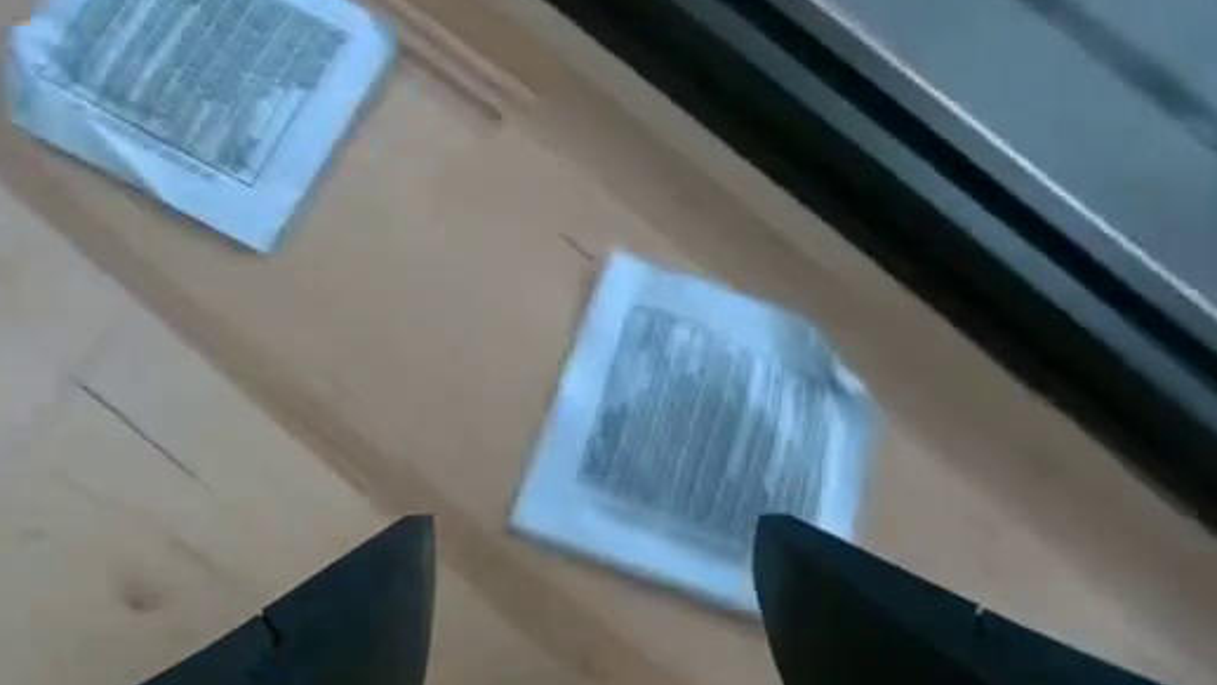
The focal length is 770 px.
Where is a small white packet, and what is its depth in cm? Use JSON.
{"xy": [712, 422], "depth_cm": 13.6}
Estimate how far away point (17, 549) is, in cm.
11.7
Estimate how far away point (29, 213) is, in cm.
12.9
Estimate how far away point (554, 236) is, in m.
0.142
